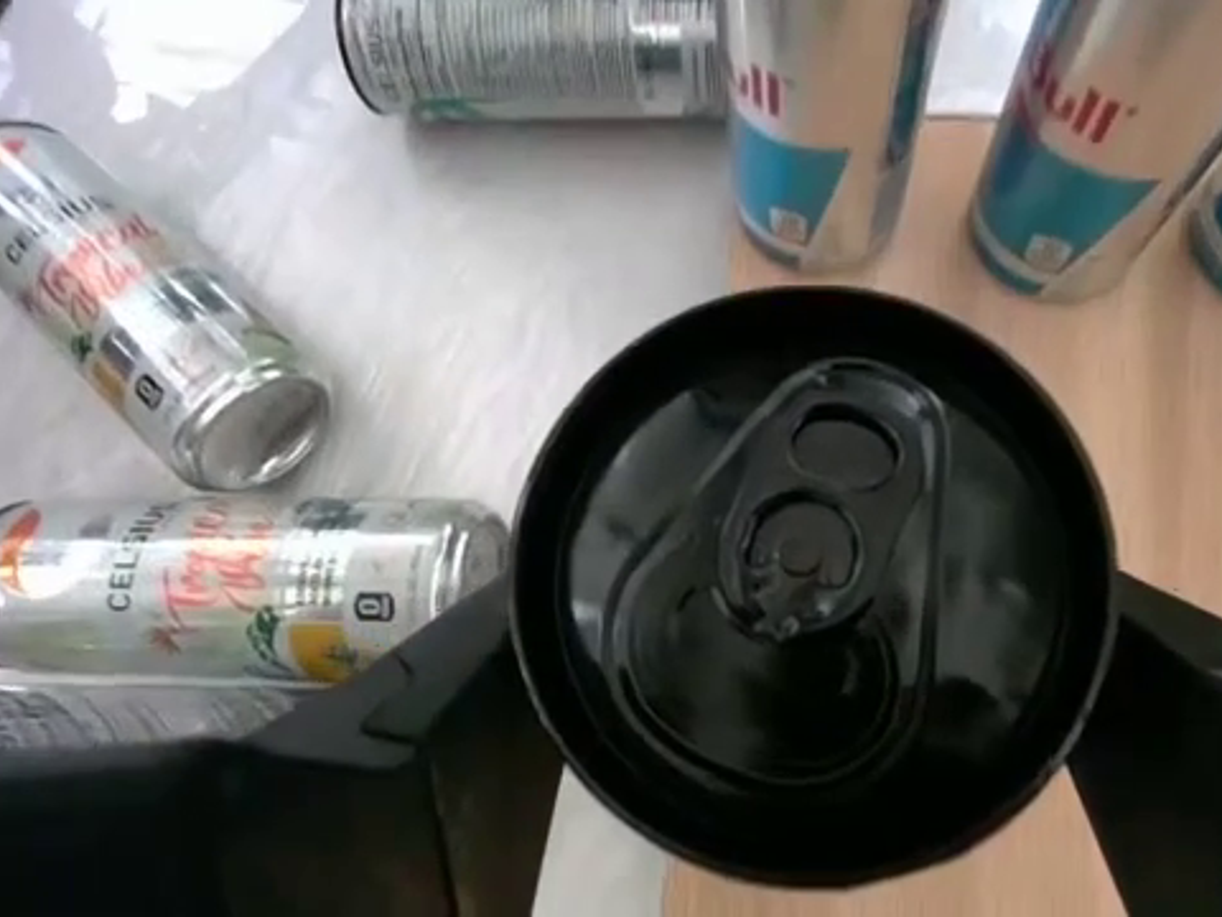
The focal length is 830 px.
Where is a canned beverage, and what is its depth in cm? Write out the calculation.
Position in the image: (110, 278)
Opposite edges: (69, 354), (188, 239)
Size in the image = √((188 − 69)² + (354 − 239)²) = 165 px
Real size ≈ 5.4 cm
Distance = focal length × real size / size in the image = 830 × 5.4 / 165 = 27.2 cm
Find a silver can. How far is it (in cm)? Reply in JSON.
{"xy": [451, 59], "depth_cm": 29.2}
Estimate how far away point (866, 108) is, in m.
0.19
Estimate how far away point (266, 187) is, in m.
0.34
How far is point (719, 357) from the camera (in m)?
0.09
